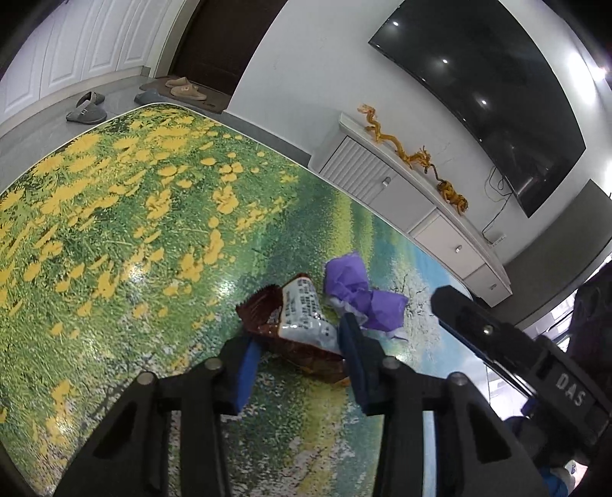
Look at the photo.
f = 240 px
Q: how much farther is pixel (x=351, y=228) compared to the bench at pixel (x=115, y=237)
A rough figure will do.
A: 13 cm
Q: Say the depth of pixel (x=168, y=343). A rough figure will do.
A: 10 cm
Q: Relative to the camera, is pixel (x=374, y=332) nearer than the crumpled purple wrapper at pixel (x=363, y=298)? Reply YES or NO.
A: NO
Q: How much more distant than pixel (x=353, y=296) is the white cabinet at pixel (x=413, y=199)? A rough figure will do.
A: 89 cm
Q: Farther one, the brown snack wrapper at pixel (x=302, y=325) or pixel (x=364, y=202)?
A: pixel (x=364, y=202)
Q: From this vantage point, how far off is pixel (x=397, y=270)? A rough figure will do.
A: 25 cm
